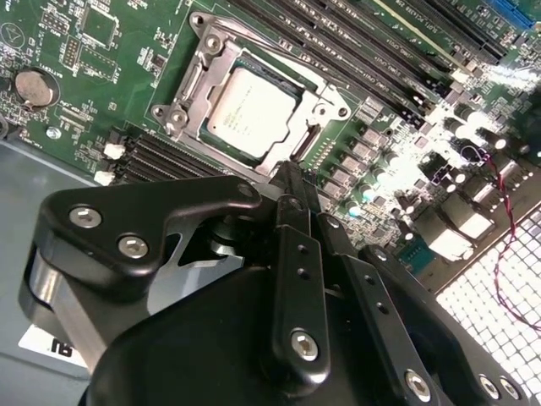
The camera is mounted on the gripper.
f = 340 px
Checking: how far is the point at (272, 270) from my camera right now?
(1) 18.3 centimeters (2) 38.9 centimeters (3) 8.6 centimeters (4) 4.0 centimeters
3
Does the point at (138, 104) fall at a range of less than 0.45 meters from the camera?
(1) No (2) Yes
2
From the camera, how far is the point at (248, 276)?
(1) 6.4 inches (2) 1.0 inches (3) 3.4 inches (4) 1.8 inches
3
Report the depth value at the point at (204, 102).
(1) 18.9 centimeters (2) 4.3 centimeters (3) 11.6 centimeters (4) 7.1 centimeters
1
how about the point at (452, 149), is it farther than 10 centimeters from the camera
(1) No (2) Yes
2
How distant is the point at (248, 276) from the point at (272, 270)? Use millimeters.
6 millimeters.
